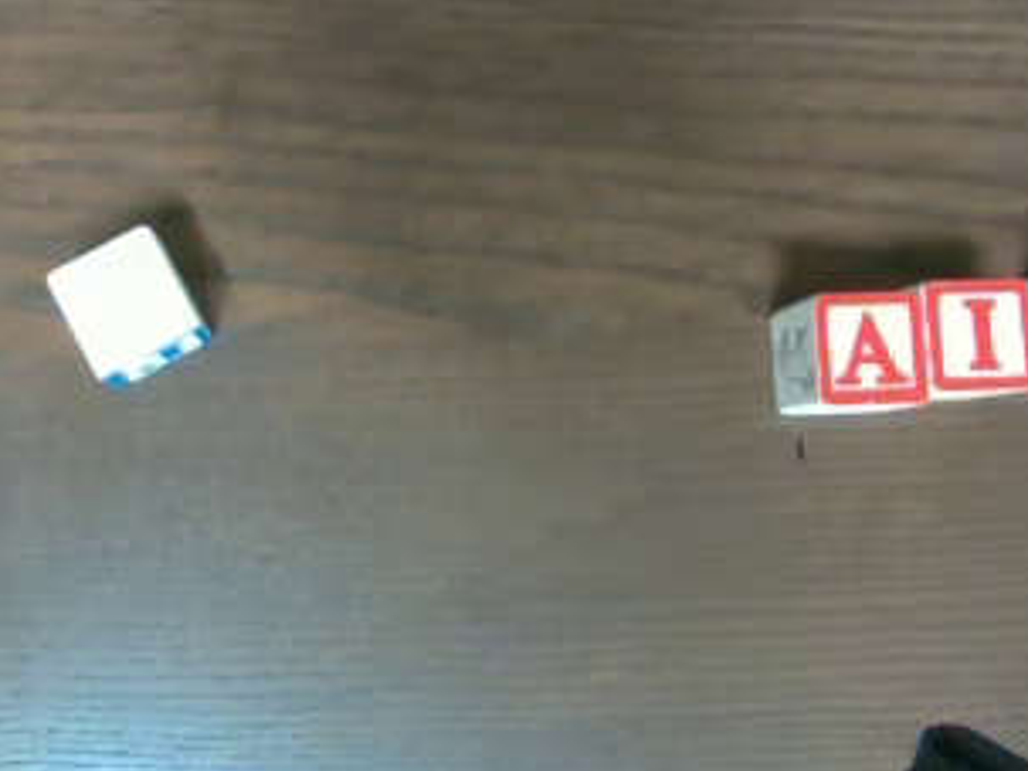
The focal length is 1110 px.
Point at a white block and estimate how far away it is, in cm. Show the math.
Pixel: (853, 361)
Endpoints: (849, 293), (849, 412)
Size in pixels = 412 - 293 = 119 px
True size ≈ 3.1 cm
Distance from the camera = focal length × true size / size in pixels = 1110 × 3.1 / 119 = 28.9 cm
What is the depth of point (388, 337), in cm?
31.4
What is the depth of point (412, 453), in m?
0.311
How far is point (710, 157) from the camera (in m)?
0.323
